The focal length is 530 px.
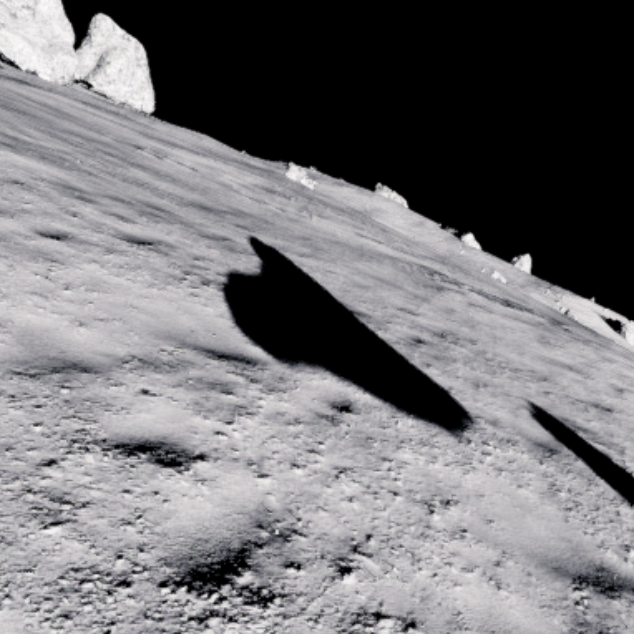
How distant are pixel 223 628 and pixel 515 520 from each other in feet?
10.7

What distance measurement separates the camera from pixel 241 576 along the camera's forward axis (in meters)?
2.84

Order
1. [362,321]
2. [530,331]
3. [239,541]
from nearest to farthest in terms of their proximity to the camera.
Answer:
[239,541] < [362,321] < [530,331]

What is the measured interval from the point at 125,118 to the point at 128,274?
27.7m

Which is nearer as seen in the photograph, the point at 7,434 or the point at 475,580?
the point at 7,434

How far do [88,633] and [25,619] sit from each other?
0.91 ft

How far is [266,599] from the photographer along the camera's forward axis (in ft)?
9.05

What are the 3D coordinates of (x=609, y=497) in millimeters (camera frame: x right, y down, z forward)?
(3488, 2166, 6202)

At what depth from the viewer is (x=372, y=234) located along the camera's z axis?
791 inches

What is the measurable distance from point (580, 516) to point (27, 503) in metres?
5.18

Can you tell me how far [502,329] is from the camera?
43.9ft

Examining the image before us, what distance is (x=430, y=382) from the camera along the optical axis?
739 centimetres

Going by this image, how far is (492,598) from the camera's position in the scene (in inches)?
141

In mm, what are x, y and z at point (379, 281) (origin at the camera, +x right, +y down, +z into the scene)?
(1462, -759, 12962)

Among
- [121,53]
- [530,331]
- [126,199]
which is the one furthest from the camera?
[121,53]

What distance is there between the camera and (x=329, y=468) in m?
4.28

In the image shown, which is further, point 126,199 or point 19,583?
point 126,199

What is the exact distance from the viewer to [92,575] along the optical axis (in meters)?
2.47

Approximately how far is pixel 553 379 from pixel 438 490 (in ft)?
23.3

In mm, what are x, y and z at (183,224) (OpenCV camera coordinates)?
(-2464, -1619, 10034)

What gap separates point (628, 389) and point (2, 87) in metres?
18.8

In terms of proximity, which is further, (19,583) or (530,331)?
(530,331)

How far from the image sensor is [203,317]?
6157mm
